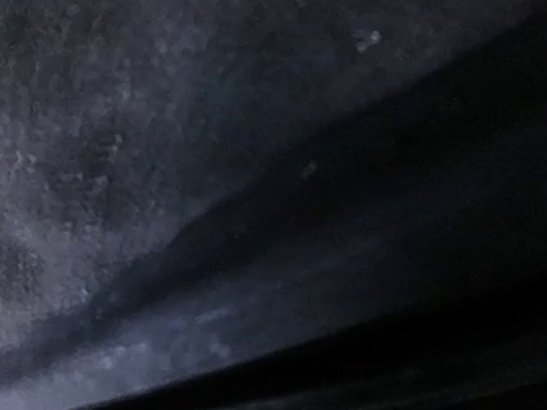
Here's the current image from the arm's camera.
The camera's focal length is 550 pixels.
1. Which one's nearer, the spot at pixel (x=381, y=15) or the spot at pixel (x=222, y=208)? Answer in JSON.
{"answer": "spot at pixel (x=381, y=15)"}
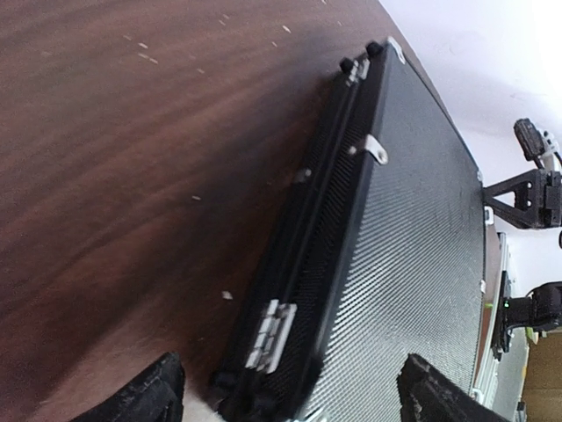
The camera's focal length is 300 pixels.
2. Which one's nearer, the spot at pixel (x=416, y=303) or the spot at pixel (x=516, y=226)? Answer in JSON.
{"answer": "spot at pixel (x=416, y=303)"}
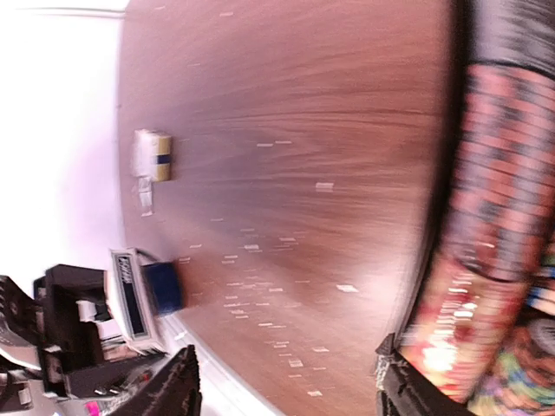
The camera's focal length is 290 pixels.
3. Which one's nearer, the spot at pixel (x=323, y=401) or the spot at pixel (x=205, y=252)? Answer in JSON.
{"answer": "spot at pixel (x=323, y=401)"}
